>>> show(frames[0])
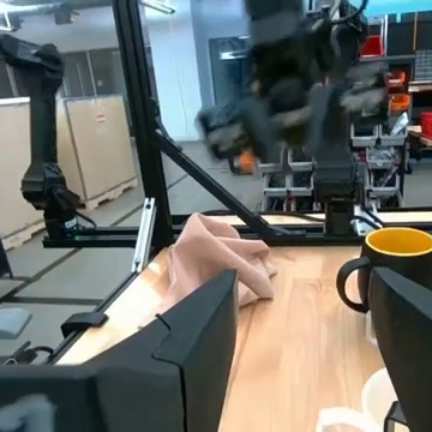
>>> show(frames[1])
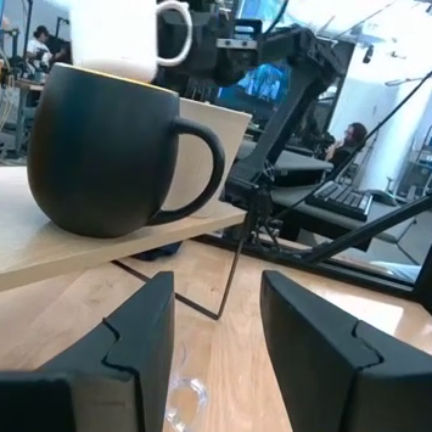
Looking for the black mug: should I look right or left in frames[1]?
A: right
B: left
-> B
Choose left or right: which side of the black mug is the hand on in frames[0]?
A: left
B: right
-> A
